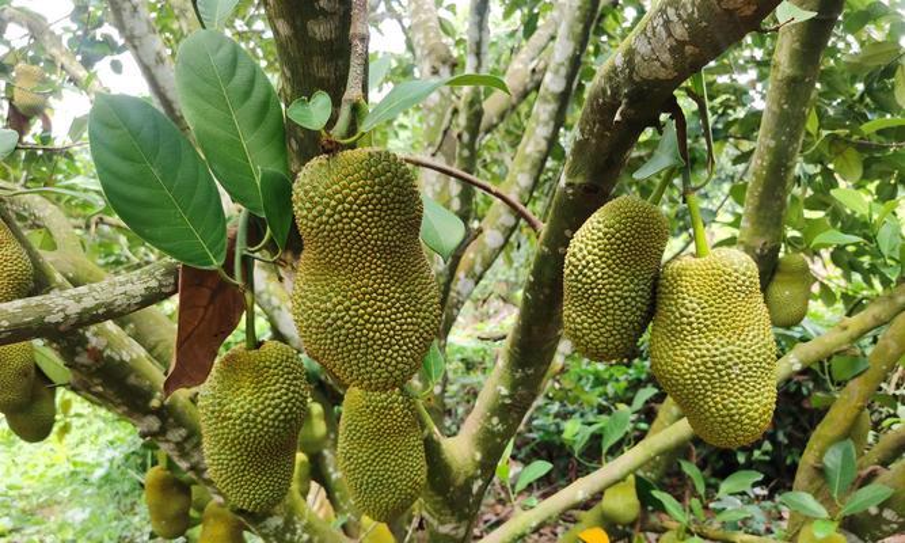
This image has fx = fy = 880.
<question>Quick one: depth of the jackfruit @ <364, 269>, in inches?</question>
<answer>30.6 in</answer>
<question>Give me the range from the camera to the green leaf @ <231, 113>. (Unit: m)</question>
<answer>0.747 m</answer>
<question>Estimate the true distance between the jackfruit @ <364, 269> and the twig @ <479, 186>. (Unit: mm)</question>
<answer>190 mm</answer>
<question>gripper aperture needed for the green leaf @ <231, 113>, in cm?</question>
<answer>7.6 cm</answer>
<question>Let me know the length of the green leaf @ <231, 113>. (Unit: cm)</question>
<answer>16.6 cm</answer>
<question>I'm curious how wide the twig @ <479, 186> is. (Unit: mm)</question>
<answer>10 mm</answer>
